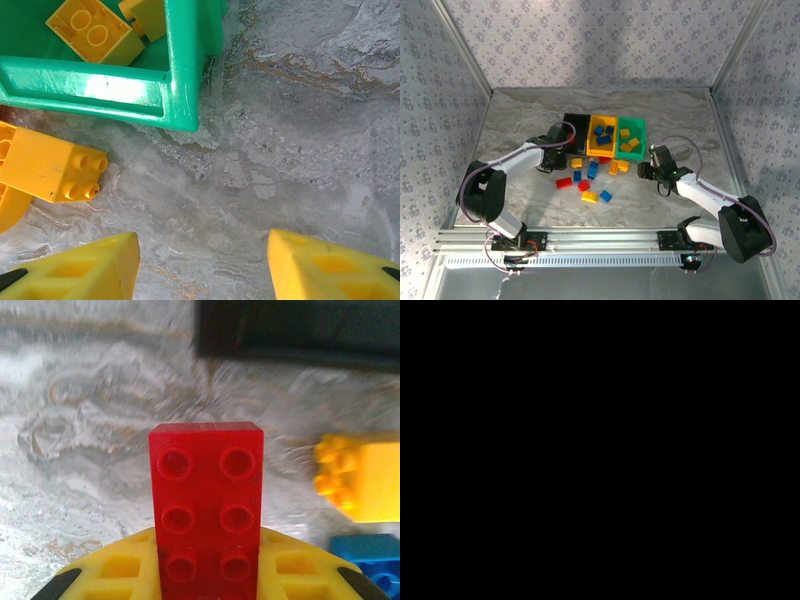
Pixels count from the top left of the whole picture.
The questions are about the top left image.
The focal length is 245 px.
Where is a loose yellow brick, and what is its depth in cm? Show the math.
Location: (53, 165)
Edges: (41, 198), (58, 138)
Apparent size = sqrt((58 - 41)**2 + (198 - 138)**2) = 62 px
Real size ~ 3.1 cm
Distance = focal length * real size / apparent size = 245 * 3.1 / 62 = 12.2 cm
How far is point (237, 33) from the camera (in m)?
0.149
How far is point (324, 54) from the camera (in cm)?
13.6
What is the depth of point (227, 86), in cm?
14.5
